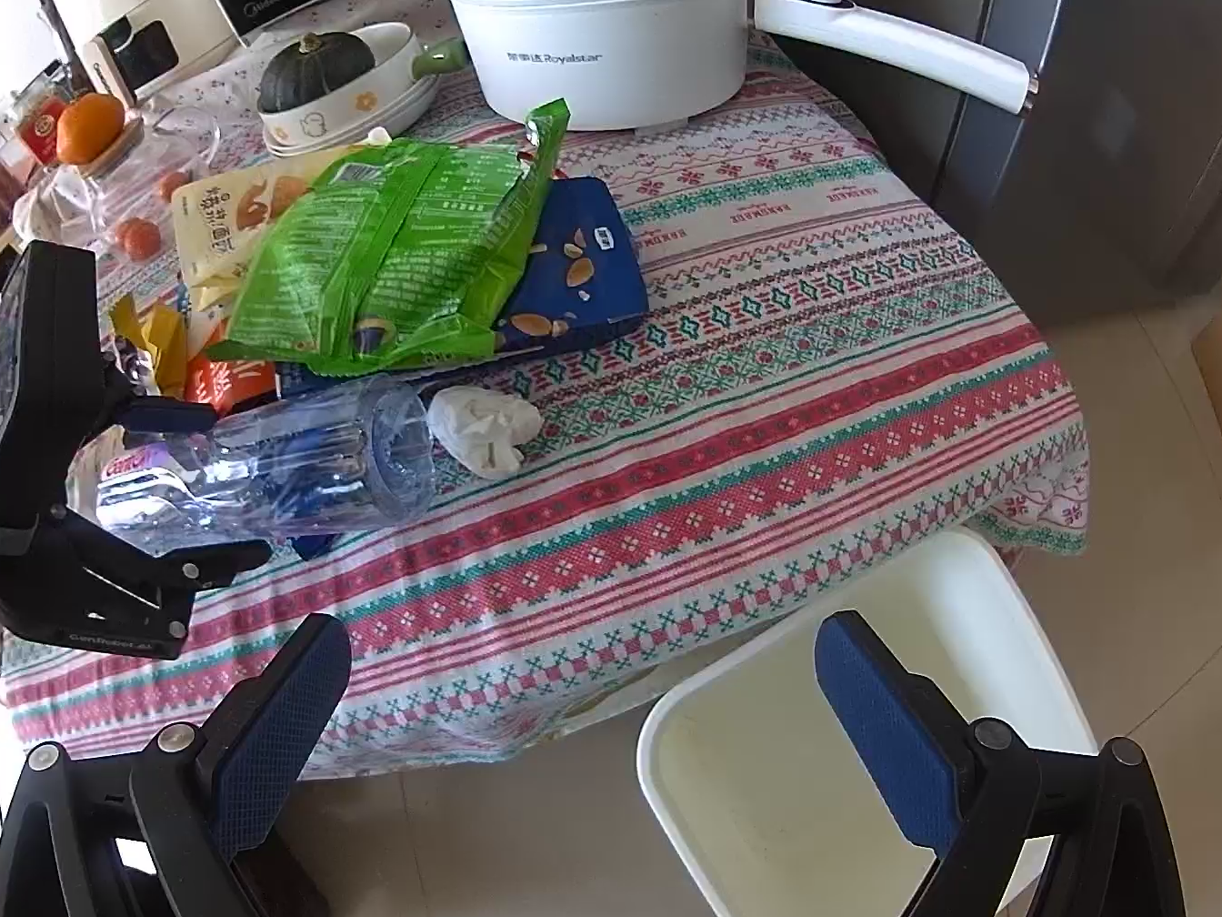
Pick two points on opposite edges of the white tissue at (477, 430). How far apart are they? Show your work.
True size ~ 3.4 cm
Edge pixels: (460, 462), (498, 393)
Apparent size = sqrt((498 - 460)**2 + (462 - 393)**2) = 79 px
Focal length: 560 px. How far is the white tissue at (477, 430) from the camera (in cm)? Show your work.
Depth = focal length * true size / apparent size = 560 * 3.4 / 79 = 24.1 cm
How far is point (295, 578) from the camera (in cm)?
25.0
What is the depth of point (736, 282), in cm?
28.5
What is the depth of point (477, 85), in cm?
42.6
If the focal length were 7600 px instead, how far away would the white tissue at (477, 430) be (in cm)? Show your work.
Depth = focal length * true size / apparent size = 7600 * 3.4 / 79 = 327.1 cm
